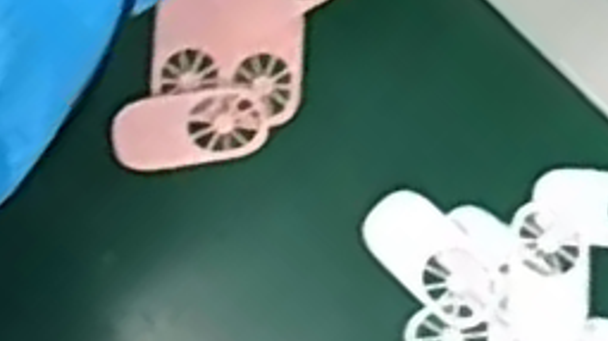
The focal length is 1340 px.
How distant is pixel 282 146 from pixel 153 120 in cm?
5.1

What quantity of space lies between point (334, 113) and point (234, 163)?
4.4 centimetres

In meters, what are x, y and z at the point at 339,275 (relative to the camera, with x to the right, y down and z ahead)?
(0.013, 0.039, 0.501)

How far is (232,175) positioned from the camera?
0.51m

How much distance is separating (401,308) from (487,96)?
0.09 metres

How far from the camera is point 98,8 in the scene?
389 millimetres

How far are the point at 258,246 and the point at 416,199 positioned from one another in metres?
0.06

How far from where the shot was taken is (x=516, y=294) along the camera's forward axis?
19.23 inches

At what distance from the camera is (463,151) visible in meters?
0.52

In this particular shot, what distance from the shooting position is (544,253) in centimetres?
49.6

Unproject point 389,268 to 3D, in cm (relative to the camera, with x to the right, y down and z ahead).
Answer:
(3.2, 3.7, 49.9)

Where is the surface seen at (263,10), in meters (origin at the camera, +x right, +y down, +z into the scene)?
(-0.016, -0.063, 0.531)

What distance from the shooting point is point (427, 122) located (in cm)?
52.0

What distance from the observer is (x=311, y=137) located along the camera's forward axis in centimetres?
51.9

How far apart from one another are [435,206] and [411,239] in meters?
0.02

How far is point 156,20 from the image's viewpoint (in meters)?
0.53

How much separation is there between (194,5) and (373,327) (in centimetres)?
14.6

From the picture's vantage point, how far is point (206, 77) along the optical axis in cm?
52.6
